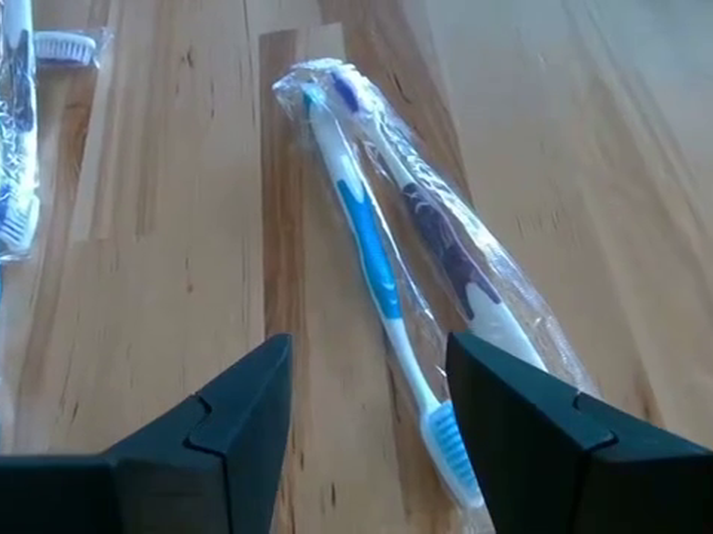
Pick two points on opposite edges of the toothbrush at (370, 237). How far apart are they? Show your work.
Physical size ~ 17.4 cm
Endpoints: (316, 86), (468, 506)
Apparent size = sqrt((468 - 316)**2 + (506 - 86)**2) = 447 px
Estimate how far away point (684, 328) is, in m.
0.17
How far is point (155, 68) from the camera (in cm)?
25.1
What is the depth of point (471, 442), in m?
0.09
